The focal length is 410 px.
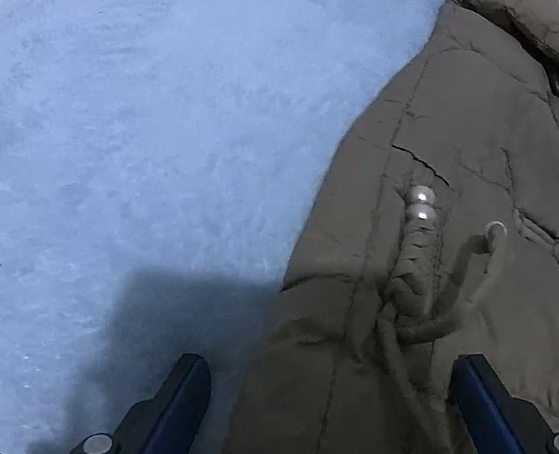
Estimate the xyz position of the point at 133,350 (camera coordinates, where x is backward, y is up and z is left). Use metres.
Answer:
(-0.109, -0.034, 0.043)

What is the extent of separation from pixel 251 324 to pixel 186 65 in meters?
0.108

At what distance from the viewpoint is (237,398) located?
4.18 inches

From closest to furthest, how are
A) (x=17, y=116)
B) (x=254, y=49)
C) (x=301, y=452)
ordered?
(x=301, y=452), (x=17, y=116), (x=254, y=49)

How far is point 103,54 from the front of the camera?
0.148 meters

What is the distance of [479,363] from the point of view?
9.3 cm

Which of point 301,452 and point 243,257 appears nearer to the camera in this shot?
point 301,452

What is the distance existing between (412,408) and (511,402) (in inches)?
1.39

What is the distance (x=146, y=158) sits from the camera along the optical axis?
0.443ft

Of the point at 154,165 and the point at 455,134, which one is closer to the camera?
the point at 154,165

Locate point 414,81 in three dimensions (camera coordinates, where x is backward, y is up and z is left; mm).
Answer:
(-182, 71, -63)

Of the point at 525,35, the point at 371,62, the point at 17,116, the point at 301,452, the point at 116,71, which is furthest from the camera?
the point at 525,35

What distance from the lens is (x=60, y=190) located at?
4.69 inches

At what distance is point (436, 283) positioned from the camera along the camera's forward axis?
12.6cm

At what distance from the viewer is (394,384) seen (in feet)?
0.360

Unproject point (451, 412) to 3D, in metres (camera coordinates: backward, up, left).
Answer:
(-0.107, -0.056, -0.051)

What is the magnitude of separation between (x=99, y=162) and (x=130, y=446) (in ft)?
0.301

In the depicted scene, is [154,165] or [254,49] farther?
[254,49]

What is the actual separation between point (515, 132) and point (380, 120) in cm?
8.0

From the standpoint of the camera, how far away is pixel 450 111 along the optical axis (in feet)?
0.548

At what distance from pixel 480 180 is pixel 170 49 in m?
0.142

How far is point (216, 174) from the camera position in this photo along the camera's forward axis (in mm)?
142

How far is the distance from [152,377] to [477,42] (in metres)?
0.240
